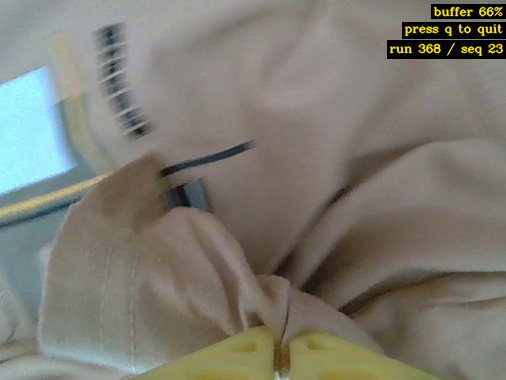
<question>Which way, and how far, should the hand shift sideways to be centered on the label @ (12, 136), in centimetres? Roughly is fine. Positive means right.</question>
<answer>-12</answer>
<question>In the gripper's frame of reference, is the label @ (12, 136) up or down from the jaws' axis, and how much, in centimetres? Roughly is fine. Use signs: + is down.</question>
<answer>-2</answer>
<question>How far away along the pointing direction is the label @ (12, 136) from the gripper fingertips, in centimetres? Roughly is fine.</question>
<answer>10</answer>
